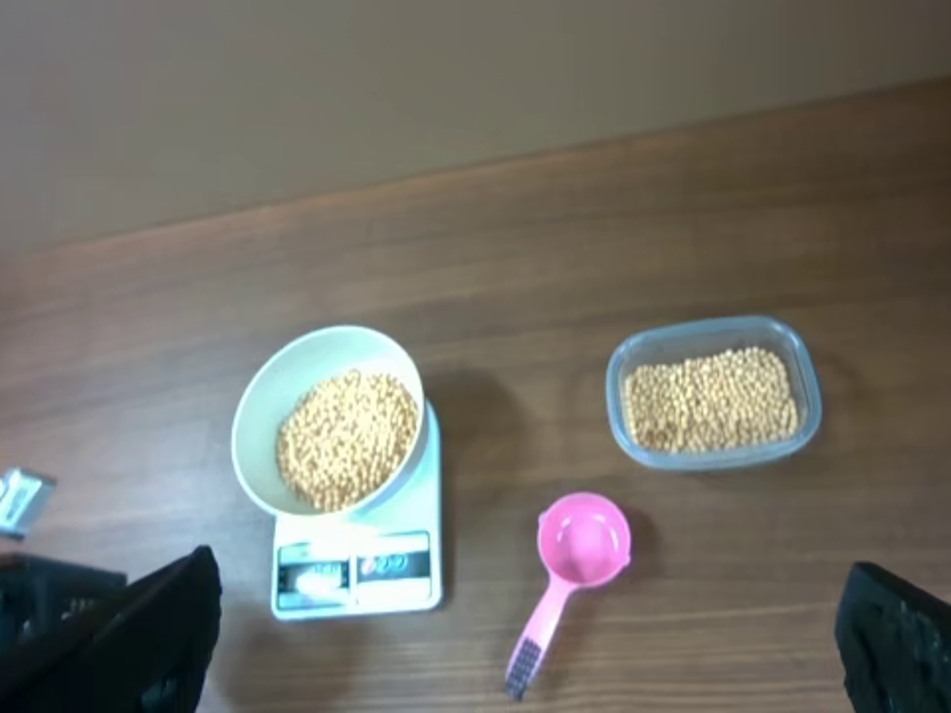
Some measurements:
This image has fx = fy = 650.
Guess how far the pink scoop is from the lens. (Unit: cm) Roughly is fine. 53
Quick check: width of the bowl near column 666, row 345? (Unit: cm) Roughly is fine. 16
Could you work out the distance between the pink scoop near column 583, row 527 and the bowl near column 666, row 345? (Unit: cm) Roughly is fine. 17
